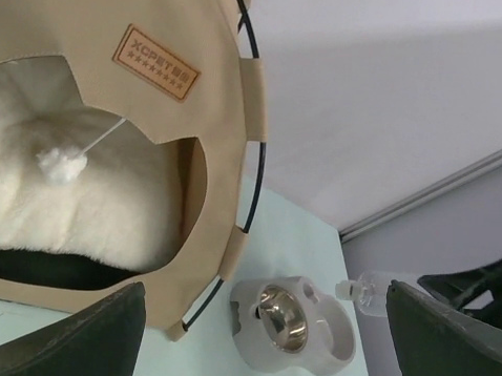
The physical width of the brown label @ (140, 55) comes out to 2.8 cm.
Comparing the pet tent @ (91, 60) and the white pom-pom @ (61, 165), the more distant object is the white pom-pom.
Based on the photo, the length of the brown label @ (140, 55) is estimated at 6.3 cm.
